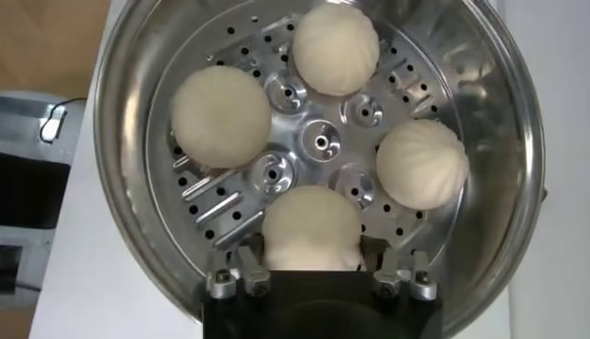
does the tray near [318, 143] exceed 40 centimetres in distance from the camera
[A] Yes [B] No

B

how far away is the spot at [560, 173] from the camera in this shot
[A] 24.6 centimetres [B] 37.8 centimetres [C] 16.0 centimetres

B

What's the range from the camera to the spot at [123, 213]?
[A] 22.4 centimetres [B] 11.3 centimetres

A

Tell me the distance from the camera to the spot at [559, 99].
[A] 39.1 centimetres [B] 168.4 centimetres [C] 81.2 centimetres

A

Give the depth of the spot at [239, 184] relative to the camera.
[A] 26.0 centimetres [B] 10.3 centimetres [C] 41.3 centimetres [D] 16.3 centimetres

A

